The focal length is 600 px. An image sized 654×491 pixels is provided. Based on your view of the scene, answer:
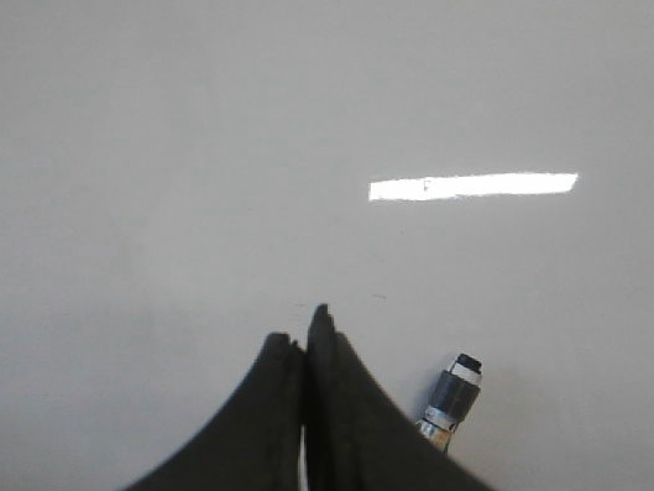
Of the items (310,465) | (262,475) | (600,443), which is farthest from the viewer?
(600,443)

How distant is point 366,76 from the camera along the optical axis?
36.2cm

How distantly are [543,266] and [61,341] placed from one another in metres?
0.290

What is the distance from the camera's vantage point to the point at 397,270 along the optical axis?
0.362 meters

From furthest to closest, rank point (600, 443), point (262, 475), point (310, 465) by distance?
point (600, 443) > point (310, 465) > point (262, 475)

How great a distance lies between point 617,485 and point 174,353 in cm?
26.9

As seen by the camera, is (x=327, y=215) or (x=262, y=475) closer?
(x=262, y=475)

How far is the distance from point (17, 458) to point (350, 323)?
8.44 inches

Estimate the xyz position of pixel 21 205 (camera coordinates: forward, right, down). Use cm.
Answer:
(36.3, -18.4, -2.4)

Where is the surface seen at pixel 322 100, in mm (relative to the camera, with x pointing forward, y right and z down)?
(362, -3, -87)

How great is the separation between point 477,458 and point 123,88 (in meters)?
0.304

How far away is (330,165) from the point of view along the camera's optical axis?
362 millimetres

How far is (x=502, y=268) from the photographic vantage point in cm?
36.1

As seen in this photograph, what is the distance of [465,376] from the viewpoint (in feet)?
1.106

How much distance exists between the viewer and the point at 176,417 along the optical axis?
36.1 cm

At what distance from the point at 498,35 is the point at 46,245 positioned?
29.7 centimetres

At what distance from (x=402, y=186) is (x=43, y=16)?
23.9cm

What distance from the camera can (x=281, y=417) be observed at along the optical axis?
8.8 centimetres

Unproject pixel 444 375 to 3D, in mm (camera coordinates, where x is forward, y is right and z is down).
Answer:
(341, 65, 72)

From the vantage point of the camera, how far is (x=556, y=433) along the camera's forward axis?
36.1cm

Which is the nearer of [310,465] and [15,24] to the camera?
[310,465]

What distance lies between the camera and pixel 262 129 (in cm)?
36.2

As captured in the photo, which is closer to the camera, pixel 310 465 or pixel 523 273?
pixel 310 465
